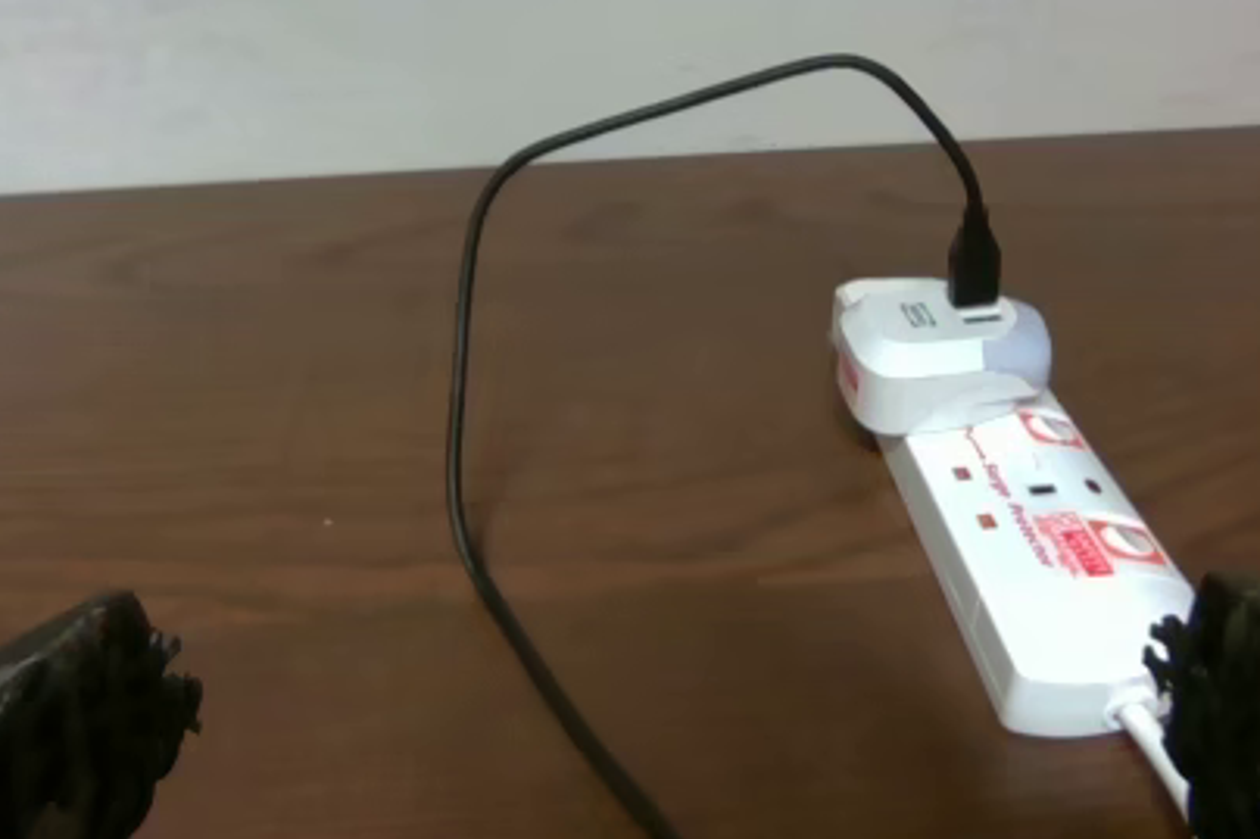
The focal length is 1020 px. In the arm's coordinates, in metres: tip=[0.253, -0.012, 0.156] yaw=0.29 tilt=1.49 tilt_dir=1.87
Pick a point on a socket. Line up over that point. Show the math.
Socket: pixel (1033, 538)
Spot straight below the gripper: below the picture
Error right in the picture ≈ 0.106 m
Error up in the picture ≈ 0.162 m
Picture right, in the arm's axes = (cos(yaw), sin(yaw)) = (cos(0.29), sin(0.29)) = (0.958, 0.286)
Picture up, in the arm's axes = (-sin(yaw), cos(yaw)) = (-0.286, 0.958)
Move = error right × picture right + error up × picture up = 0.106 × (0.958, 0.286) + 0.162 × (-0.286, 0.958) = (0.055, 0.186) m
Goal = tip + move = (0.253, -0.012) + (0.055, 0.186) = (0.308, 0.174) m
Distance to move = √(0.055² + 0.186²) = 0.194 m
Lined up before the move (within 0.02 m)? 0.194 ≥ 0.02, so no
